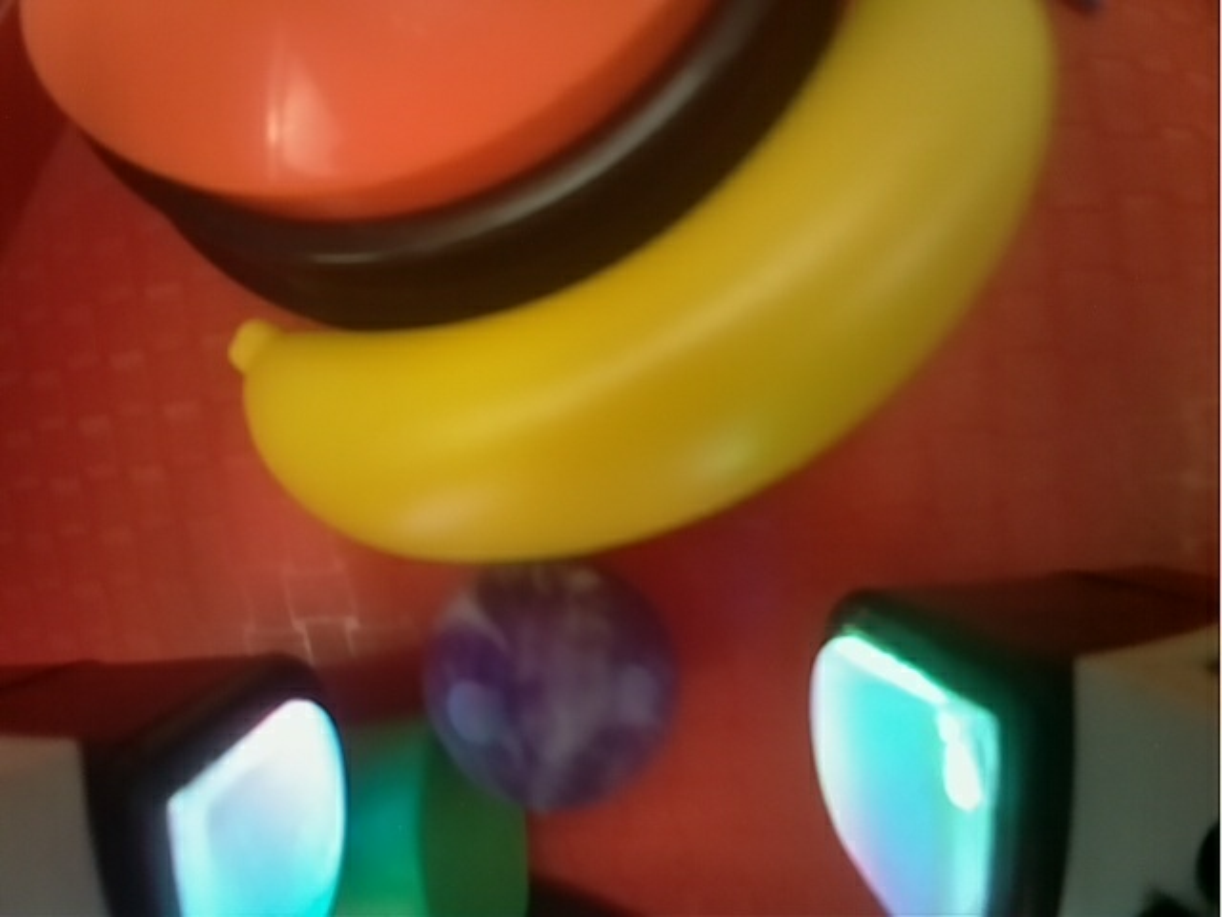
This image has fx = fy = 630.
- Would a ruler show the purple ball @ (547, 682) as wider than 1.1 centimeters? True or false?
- True
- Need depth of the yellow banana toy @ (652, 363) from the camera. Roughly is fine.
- 5 centimeters
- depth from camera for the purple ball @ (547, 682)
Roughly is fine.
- 6 centimeters
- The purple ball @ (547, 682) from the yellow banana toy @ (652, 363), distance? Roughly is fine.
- 3 centimeters
